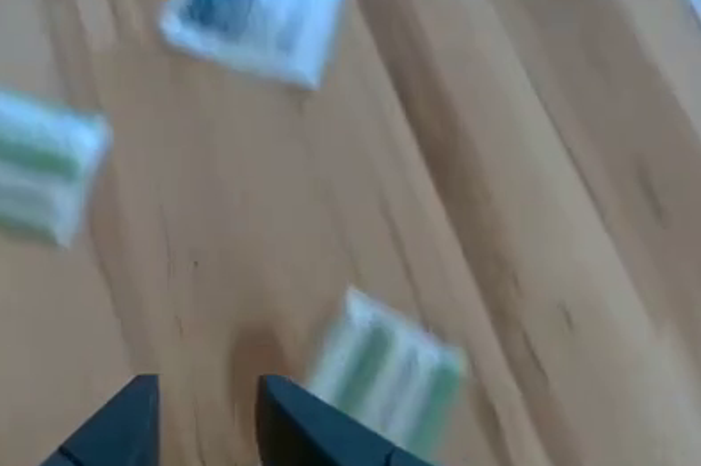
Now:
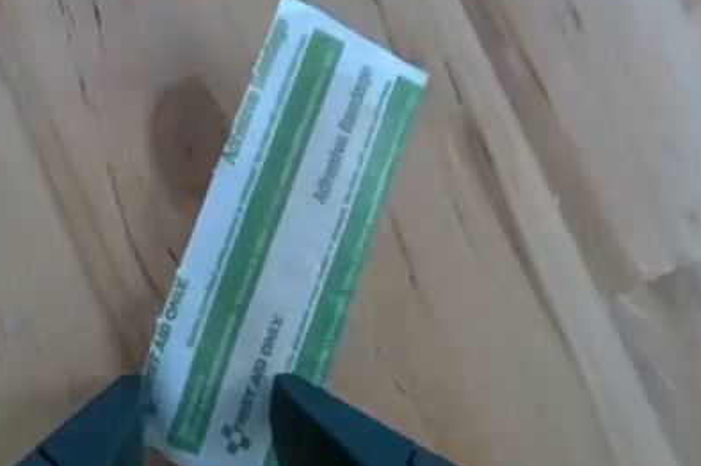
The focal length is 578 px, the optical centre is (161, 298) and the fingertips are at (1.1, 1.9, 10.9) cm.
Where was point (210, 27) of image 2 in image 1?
[284, 291]
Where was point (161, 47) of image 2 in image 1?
[242, 294]
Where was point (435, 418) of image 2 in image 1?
out of view
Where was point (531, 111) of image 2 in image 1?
[534, 387]
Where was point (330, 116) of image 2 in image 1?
[384, 383]
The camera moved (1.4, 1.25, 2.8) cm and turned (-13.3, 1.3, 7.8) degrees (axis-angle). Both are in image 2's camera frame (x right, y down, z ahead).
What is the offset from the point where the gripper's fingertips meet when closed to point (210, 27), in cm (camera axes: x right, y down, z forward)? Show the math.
Same point in image 1: (284, 291)
Lens distortion: small
Corrected for the turn = (284, 291) rotated by (13.3, -1.3, -7.8) degrees = (263, 138)
Disparity in y = 138 - 27 = 111 px
Pixels from centre = 138 - 298 = -160 px
Depth = (focal length * move down - pixels from centre * move ahead) / disparity = (578 * 1.25 - (-160) * 2.8) / 111 = (722.5 - (-448)) / 111 = 1170.5 / 111 = 10.5 cm
Right of the camera = (x - centre x) * depth / focal length = (210 - 161) * 10.5 / 578 = 0.9 cm
Down from the camera = (y - centre y) * depth / focal length = (27 - 298) * 10.5 / 578 = -4.9 cm
From the fingertips = (right, down, depth) - fingertips = (0.9, -4.9, 10.5) - (1.1, 1.9, 10.9) = (-0.2, -6.8, -0.4) cm
Between the fingers? no
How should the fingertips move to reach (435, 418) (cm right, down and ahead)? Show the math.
Same point in image 1: out of view, so can't triangulate
Depth by eye: about 10.2 cm
Right of the camera = (x - centre x) * depth / focal length = (435 - 161) * 10.2 / 578 = 4.8 cm
Down from the camera = (y - centre y) * depth / focal length = (418 - 298) * 10.2 / 578 = 2.1 cm
From the fingertips = (right, down, depth) - fingertips = (4.8, 2.1, 10.2) - (1.1, 1.9, 10.9) = (3.7, 0.2, -0.7) cm
Between the fingers? maybe
